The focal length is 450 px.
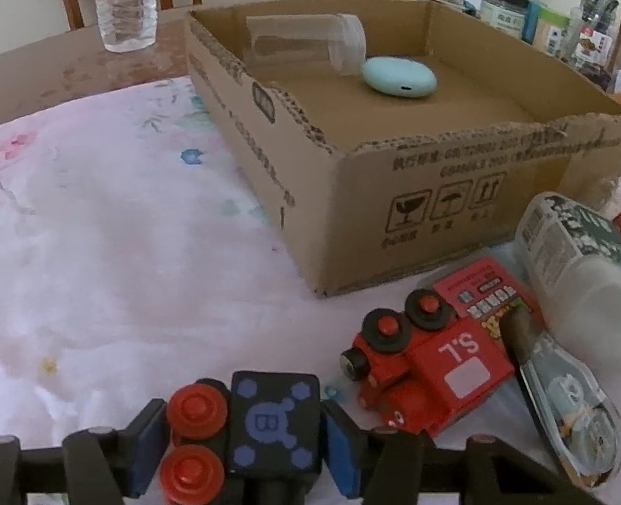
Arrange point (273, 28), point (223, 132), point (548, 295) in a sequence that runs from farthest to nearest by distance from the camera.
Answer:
1. point (273, 28)
2. point (223, 132)
3. point (548, 295)

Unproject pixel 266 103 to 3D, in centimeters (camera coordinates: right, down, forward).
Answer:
(-1.8, -6.5, 18.7)

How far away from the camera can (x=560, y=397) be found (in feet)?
0.489

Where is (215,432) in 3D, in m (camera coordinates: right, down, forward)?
(-0.027, 0.053, 0.123)

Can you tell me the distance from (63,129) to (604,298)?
1.143 ft

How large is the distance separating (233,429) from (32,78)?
447 millimetres

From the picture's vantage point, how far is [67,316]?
0.576ft

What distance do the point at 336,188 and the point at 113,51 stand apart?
403 millimetres

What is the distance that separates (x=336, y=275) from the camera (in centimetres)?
19.2

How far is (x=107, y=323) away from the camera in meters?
0.175

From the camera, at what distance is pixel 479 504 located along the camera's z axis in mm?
68

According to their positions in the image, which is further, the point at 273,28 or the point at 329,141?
the point at 273,28

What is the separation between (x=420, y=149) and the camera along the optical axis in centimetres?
16.1

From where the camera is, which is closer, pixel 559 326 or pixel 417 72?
pixel 559 326

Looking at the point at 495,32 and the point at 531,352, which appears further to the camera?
the point at 495,32

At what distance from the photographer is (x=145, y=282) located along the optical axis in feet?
0.639

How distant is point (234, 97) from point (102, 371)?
0.155 metres

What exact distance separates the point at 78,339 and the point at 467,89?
35.9cm

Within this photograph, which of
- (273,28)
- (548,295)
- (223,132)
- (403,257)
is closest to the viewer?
(548,295)

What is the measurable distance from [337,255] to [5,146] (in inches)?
10.61

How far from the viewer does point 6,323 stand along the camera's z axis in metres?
0.169

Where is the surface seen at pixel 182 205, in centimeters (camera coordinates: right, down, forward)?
(-6.9, -2.6, 23.8)

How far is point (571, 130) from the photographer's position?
0.651 ft
